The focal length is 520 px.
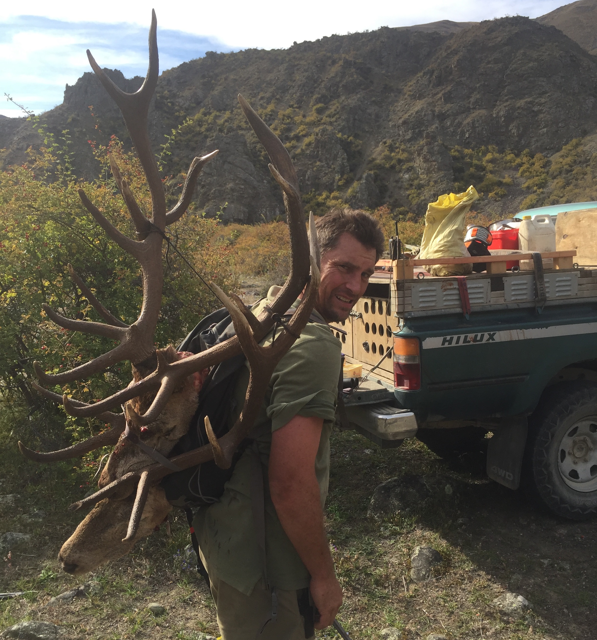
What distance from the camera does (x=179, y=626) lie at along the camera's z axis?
10.1ft

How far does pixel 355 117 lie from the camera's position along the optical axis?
5738 cm

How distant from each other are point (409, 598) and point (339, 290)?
2.34 m

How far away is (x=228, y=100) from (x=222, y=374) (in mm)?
65923

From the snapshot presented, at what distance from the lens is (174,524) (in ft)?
13.7

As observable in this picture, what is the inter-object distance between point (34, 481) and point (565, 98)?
61052mm

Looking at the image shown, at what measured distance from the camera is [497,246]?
514 cm

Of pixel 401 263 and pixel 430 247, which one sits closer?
pixel 401 263

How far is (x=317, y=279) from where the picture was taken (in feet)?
5.12

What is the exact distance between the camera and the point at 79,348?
4.81m

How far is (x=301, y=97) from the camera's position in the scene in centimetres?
6347

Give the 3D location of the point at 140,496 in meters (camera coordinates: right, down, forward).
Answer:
(-0.46, 0.52, 1.51)

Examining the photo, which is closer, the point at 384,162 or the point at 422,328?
the point at 422,328

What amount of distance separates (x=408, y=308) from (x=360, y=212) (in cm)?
162

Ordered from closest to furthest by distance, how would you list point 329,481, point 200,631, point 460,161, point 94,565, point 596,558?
point 94,565, point 200,631, point 596,558, point 329,481, point 460,161

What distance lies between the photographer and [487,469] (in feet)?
13.3

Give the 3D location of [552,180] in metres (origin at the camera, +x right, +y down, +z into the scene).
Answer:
(20.26, -11.11, 41.06)

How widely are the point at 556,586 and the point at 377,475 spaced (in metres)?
1.93

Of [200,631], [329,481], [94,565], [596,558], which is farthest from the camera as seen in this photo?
[329,481]

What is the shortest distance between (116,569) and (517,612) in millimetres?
2661

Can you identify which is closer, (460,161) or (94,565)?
(94,565)

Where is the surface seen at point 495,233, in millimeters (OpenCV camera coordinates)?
(1970, -866, 5156)

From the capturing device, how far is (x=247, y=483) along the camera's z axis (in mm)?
1659
